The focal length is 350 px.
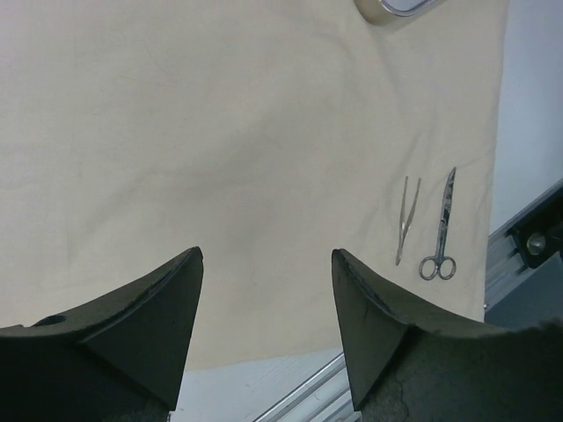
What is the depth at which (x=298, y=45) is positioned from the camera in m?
0.335

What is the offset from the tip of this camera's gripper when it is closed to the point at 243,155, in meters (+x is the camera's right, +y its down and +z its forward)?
(-0.030, -0.075, 0.188)

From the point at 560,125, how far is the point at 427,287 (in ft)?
0.897

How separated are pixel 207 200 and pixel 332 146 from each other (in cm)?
14.0

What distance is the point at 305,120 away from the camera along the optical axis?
34.8 cm

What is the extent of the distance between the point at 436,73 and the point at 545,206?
0.765 ft

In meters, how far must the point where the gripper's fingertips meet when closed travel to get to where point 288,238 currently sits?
0.213

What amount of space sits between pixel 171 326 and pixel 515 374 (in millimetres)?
93

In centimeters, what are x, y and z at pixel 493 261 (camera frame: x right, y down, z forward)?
(27.7, 6.0, 44.5)

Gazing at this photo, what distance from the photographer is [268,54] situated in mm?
329

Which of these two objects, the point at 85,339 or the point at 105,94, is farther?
the point at 105,94

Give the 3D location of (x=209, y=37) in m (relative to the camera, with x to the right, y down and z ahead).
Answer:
(-0.064, -0.162, 0.314)

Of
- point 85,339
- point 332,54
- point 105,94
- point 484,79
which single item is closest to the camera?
point 85,339

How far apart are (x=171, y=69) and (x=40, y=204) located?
16.6 centimetres

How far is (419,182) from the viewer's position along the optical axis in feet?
1.285

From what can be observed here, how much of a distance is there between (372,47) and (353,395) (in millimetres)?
344

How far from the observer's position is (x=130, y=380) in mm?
78

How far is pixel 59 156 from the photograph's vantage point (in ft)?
0.975

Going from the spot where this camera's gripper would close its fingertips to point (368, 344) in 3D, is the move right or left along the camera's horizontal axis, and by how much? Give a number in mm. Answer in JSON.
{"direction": "right", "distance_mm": 28}

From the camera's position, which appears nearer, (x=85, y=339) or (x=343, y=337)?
(x=85, y=339)

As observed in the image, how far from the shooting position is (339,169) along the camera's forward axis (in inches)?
14.36

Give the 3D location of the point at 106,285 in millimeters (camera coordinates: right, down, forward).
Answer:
(-163, 66, 323)

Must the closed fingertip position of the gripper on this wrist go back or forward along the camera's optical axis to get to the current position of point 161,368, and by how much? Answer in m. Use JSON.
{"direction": "back", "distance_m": 0.051}

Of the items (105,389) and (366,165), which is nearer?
(105,389)

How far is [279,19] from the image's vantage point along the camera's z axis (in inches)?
12.87

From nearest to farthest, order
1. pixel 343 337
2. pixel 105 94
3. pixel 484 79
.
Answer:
pixel 343 337
pixel 105 94
pixel 484 79

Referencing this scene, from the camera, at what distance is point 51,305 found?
1.027ft
